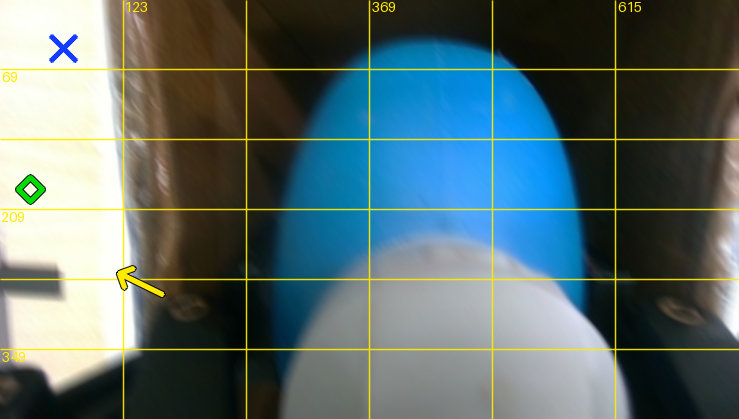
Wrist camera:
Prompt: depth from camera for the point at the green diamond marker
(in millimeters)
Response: about 248 mm

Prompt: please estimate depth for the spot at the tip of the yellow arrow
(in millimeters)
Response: about 253 mm

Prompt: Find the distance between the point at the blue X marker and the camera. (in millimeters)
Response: about 234 mm

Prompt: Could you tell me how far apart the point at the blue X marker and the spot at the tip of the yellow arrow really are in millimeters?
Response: about 147 mm

